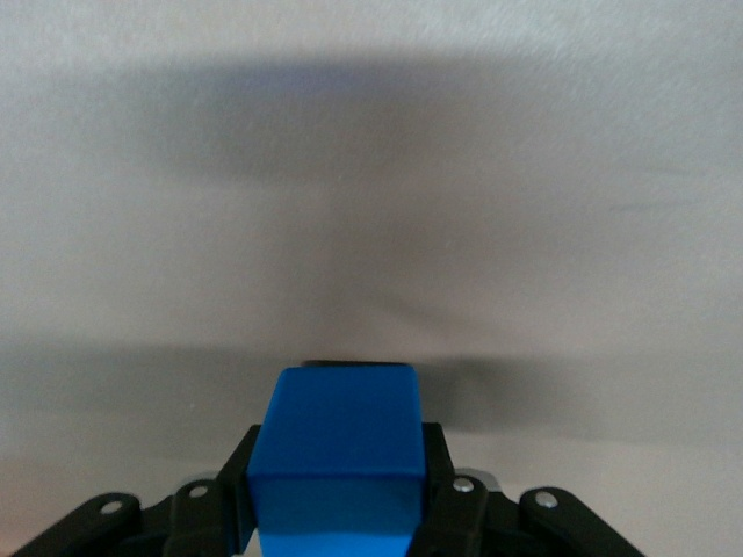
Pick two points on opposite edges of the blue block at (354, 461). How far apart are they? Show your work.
Real size ≈ 4.7 cm
Opposite edges: (251, 461), (424, 461)
Apparent size = 424 - 251 = 173 px
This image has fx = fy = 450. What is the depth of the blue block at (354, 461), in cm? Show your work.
Distance = focal length × real size / apparent size = 450 × 4.7 / 173 = 12.2 cm
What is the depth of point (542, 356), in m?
0.155
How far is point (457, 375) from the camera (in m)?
0.163
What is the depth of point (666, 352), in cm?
14.9
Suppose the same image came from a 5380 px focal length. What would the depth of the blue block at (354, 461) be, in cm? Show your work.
Distance = focal length × real size / apparent size = 5380 × 4.7 / 173 = 146.2 cm
